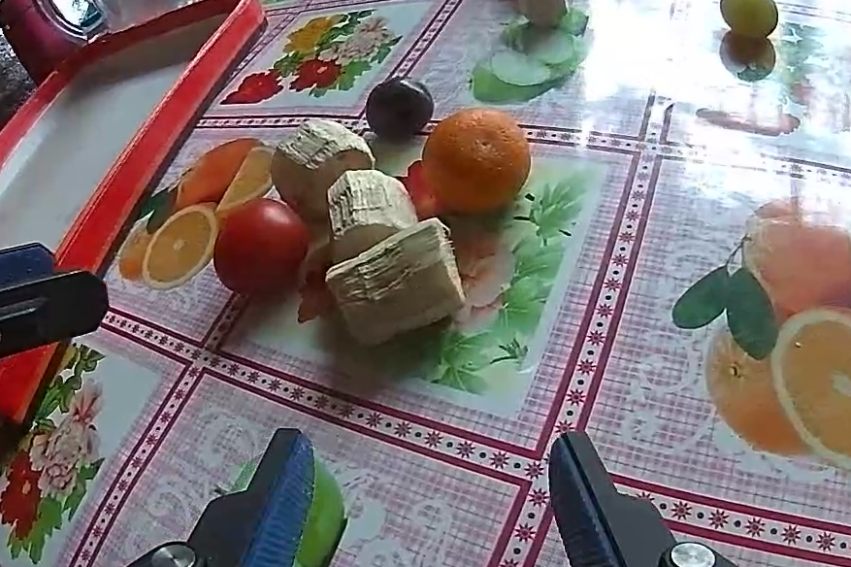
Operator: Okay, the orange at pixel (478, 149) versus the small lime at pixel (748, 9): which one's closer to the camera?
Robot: The nearer one is the orange.
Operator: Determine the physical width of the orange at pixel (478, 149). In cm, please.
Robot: I'd put it at 3.5 cm.
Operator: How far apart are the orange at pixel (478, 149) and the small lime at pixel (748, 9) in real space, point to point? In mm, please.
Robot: Somewhere around 148 mm.
